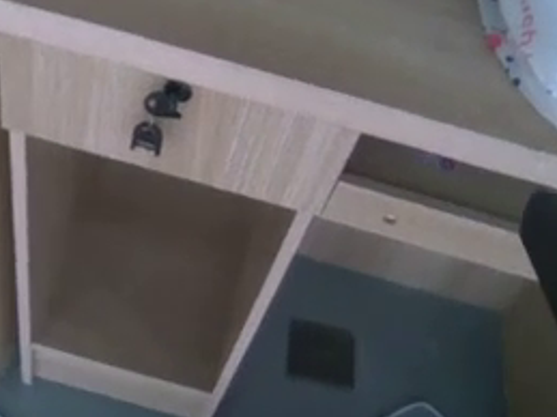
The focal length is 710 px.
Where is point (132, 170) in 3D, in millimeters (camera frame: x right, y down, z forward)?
(-249, -62, 1179)

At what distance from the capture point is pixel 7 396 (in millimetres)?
1010

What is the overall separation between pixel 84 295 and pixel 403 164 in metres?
0.564

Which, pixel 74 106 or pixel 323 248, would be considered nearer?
pixel 74 106

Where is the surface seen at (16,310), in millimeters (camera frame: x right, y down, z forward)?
(-356, 139, 914)

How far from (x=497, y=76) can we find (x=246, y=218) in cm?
65.3

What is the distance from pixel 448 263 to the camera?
4.192ft

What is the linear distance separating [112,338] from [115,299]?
66 mm

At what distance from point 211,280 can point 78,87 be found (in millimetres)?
586

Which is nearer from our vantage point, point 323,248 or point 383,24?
point 383,24

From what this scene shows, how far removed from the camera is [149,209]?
1.146m

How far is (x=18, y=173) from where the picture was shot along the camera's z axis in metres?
0.660

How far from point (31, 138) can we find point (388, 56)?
1.075ft

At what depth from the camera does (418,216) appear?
0.623 m

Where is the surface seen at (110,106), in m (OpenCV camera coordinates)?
(-0.136, -0.081, 0.560)

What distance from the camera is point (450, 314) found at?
1.336 metres

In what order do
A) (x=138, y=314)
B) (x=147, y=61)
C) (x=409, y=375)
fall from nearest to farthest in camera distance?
(x=147, y=61), (x=138, y=314), (x=409, y=375)

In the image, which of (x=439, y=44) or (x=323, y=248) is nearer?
(x=439, y=44)

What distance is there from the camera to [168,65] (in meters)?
0.511

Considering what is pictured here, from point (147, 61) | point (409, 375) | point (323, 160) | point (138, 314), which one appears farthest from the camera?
point (409, 375)

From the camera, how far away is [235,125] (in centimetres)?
56.6

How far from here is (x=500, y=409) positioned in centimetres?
123.5

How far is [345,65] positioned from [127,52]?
0.161 meters
